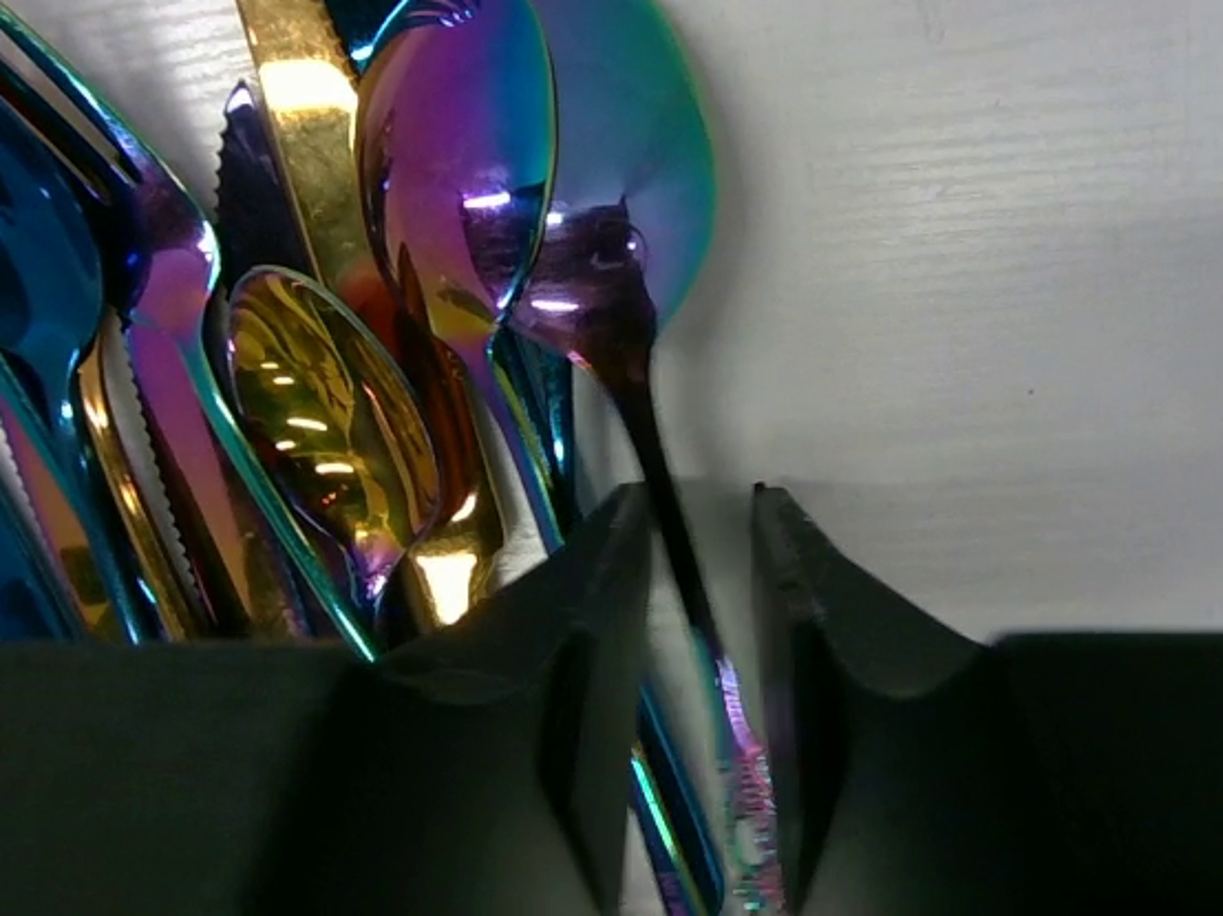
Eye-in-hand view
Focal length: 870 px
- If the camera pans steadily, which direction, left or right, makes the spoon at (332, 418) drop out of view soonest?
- Right
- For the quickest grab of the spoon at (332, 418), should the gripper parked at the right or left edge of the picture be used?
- Left
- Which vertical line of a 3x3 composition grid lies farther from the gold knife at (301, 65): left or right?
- Right
